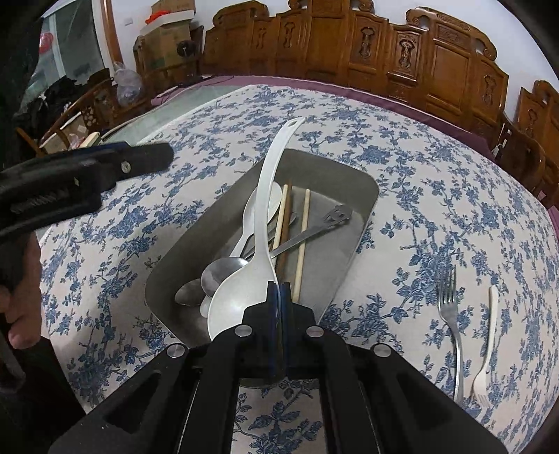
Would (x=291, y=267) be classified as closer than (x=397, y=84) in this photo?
Yes

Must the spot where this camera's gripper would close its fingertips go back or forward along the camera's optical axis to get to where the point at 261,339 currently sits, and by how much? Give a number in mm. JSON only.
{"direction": "back", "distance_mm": 51}

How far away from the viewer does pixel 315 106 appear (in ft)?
1.450

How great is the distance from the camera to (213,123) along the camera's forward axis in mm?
412

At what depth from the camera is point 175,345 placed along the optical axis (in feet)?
0.221

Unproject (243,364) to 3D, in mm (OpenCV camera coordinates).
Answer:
(-12, 46, 67)

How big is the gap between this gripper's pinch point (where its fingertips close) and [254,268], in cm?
2.4

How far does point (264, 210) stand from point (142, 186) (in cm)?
28.0

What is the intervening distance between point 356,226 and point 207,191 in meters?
0.192

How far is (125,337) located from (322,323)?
192 millimetres

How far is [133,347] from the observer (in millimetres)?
153

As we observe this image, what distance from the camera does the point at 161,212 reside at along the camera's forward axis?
0.256 metres

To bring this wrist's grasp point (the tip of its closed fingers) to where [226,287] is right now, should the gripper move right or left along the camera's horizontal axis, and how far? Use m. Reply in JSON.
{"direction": "left", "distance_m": 0.036}

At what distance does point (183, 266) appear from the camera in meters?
0.172

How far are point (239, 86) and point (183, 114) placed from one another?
26.9 centimetres

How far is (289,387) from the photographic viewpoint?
13.6 cm

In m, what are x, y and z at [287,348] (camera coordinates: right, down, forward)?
(0.003, 0.043, 0.074)

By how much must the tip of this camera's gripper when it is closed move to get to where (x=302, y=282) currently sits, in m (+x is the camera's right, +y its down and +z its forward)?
(0.021, 0.005, 0.060)

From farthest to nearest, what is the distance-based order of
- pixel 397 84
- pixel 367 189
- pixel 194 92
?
pixel 397 84, pixel 194 92, pixel 367 189

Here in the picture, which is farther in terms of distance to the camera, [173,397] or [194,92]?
[194,92]

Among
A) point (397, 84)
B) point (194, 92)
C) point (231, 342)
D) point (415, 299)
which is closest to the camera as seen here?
point (231, 342)

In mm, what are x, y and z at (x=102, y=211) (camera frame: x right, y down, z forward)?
(-296, -42, 272)

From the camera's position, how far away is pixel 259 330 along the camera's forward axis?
8.3cm

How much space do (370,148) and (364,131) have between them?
0.068 meters

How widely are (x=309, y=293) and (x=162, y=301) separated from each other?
125 millimetres

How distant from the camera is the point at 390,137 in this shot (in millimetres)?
347
